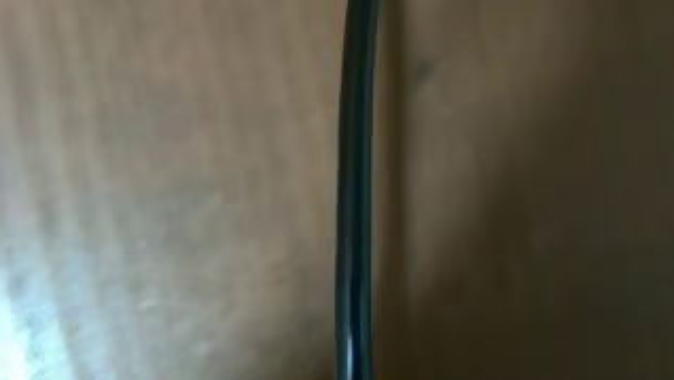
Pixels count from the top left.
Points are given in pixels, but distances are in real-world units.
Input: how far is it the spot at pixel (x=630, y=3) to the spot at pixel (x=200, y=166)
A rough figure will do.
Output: 78 mm.
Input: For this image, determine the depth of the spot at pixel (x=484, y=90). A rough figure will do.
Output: 114 mm.
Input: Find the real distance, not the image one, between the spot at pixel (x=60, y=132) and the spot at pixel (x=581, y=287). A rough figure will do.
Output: 87 mm.
